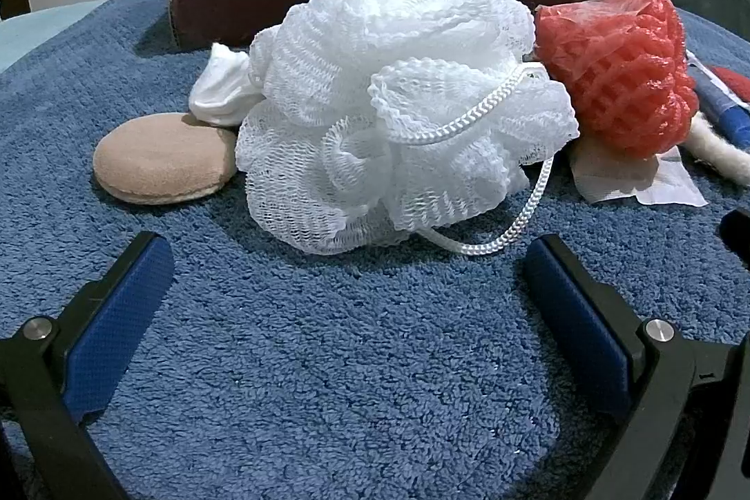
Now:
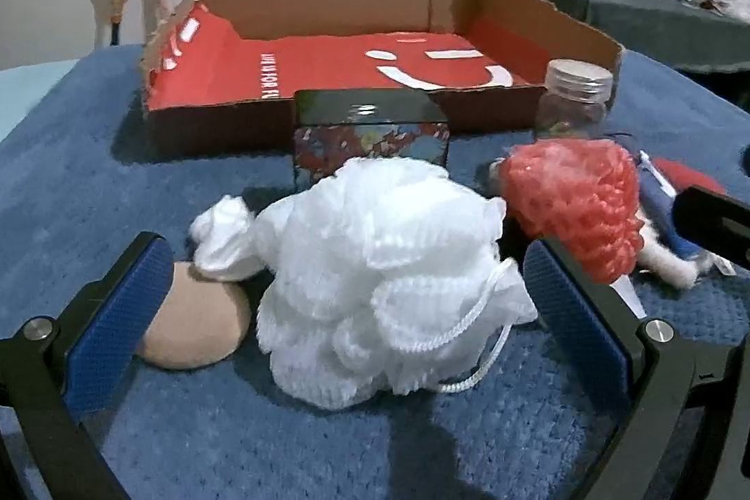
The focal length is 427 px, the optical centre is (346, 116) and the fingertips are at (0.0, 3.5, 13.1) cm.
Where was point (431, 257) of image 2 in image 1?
[442, 35]
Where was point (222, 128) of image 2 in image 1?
[244, 14]
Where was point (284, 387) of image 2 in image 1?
[258, 220]
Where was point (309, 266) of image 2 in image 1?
[301, 58]
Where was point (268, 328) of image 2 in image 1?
[249, 138]
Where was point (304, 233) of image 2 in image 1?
[301, 23]
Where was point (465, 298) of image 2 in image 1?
[482, 85]
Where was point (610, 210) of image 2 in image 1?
[654, 38]
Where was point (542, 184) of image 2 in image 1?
[576, 23]
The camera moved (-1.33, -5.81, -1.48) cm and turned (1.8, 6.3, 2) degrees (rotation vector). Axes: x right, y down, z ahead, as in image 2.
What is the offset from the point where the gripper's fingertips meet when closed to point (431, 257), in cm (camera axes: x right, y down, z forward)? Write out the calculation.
Match in image 1: (442, 35)
Lens distortion: small
Without the rotation = (442, 35) rotated by (-1.8, -6.3, -2) degrees = (391, 48)
Parallax in y = 48 - 257 = -209 px
Pixels from centre = 48 - 116 = -68 px
Depth = (focal length * move down - pixels from centre * move ahead) / parallax = (427 * (-5.81) - (-68) * (-1.48)) / (-209) = (-2480.87 - 100.64) / (-209) = -2581.51 / (-209) = 12.4 cm
Right of the camera ≈ 2.6 cm
Down from the camera ≈ 4.3 cm
Offset = (right, down, depth) - fingertips = (2.6, 4.3, 12.4) - (0.0, 3.5, 13.1) = (2.6, 0.8, -0.7) cm
Between the fingers? maybe
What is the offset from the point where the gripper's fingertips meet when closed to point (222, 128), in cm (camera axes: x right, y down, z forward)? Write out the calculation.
Match in image 1: (244, 14)
Lens distortion: small
Without the rotation = (244, 14) rotated by (-1.8, -6.3, -2) degrees = (190, 29)
Parallax in y = 29 - 128 = -99 px
Pixels from centre = 29 - 116 = -87 px
Depth = (focal length * move down - pixels from centre * move ahead) / parallax = (427 * (-5.81) - (-87) * (-1.48)) / (-99) = (-2480.87 - 128.76) / (-99) = -2609.63 / (-99) = 26.4 cm
Right of the camera ≈ -7.9 cm
Down from the camera ≈ 0.8 cm
Offset = (right, down, depth) - fingertips = (-7.9, 0.8, 26.4) - (0.0, 3.5, 13.1) = (-7.9, -2.7, 13.3) cm
Between the fingers? no
